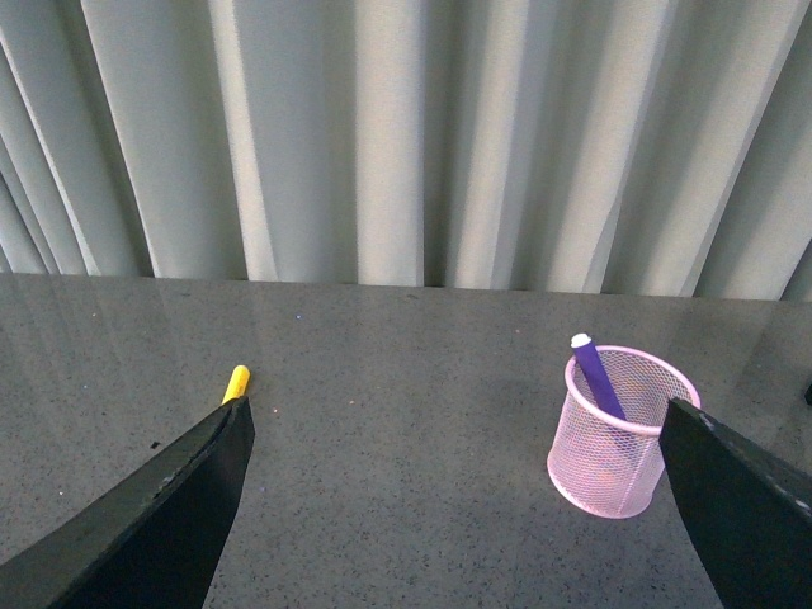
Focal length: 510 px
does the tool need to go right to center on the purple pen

yes

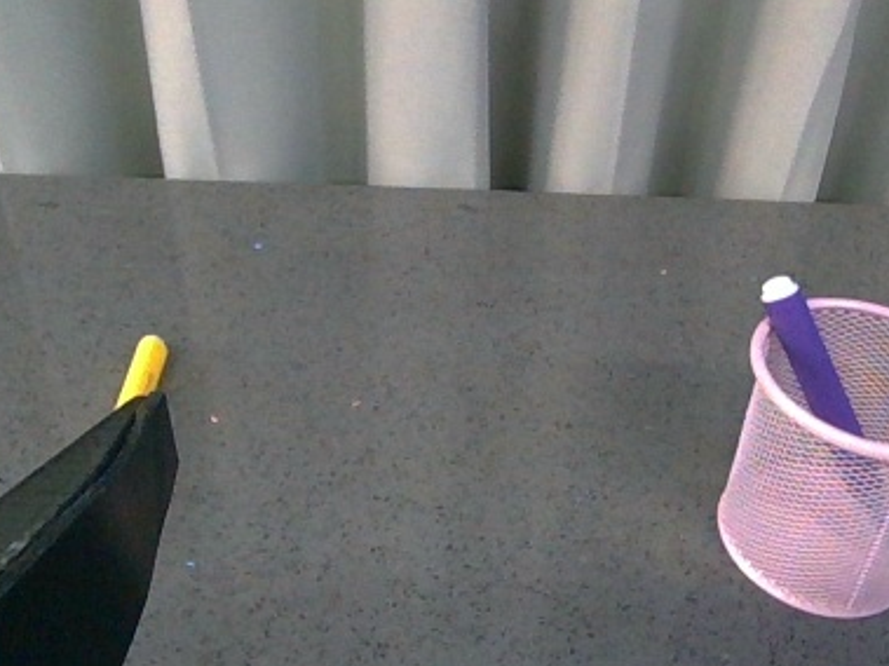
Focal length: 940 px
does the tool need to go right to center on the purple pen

yes

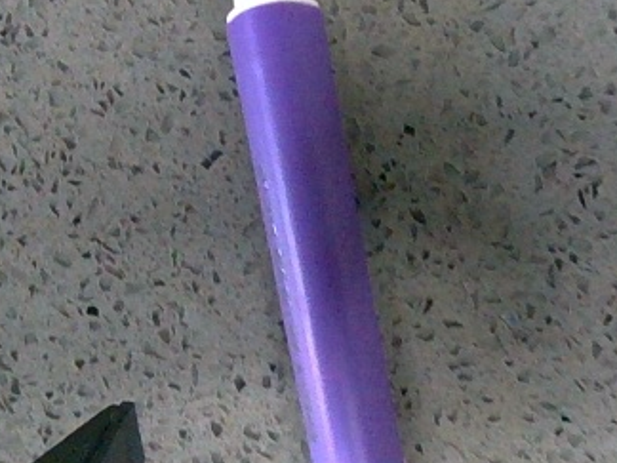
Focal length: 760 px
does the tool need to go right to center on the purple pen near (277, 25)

no

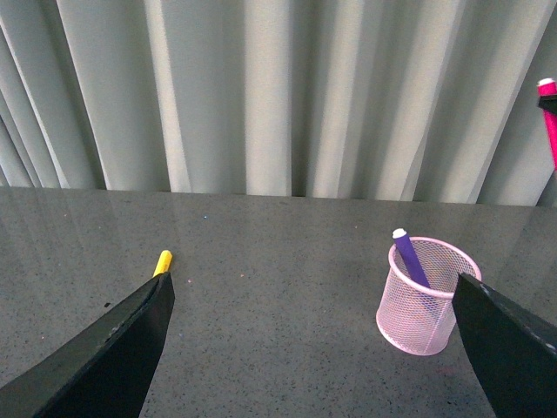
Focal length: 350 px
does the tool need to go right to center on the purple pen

yes

